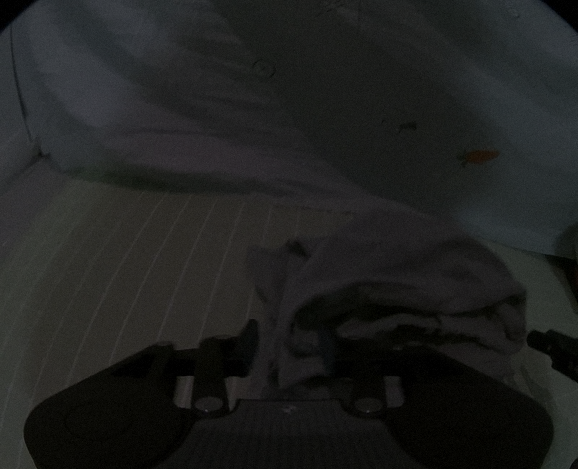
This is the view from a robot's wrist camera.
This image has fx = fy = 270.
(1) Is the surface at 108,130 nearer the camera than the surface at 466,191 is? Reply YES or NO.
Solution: YES
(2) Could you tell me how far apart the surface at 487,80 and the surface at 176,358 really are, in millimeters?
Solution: around 412 mm
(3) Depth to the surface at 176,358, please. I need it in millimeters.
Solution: around 81 mm
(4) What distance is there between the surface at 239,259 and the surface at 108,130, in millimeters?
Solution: around 274 mm
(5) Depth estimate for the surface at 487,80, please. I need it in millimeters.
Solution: around 220 mm
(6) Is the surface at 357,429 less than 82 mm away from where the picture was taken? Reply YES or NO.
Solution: YES
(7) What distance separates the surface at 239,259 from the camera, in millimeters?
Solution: around 286 mm
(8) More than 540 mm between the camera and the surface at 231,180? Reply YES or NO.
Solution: NO
